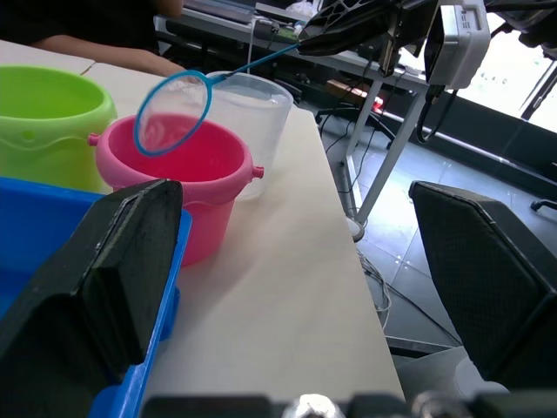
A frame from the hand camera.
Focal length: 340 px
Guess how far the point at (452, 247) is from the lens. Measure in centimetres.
7.8 centimetres

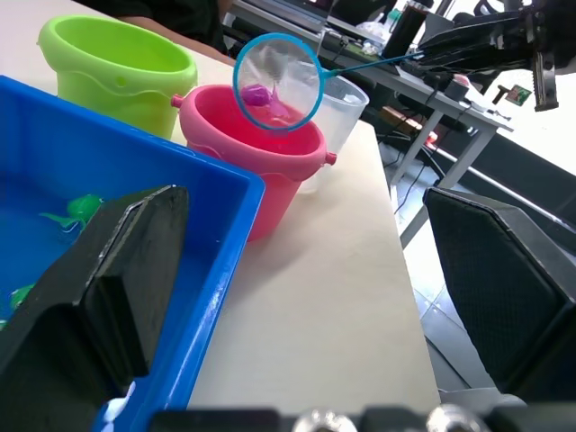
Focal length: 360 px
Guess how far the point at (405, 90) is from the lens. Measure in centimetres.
101.6 centimetres

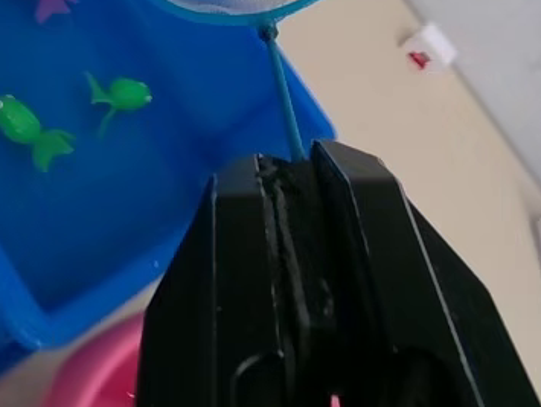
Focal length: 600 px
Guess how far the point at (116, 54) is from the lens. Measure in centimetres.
31.0 centimetres

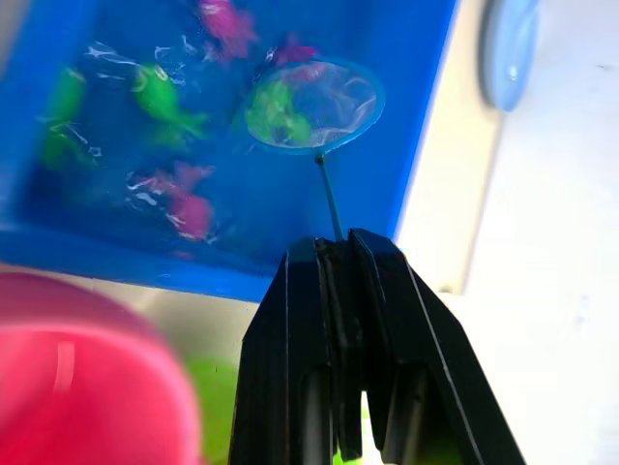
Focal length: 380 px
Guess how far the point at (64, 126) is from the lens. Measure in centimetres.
14.1 centimetres

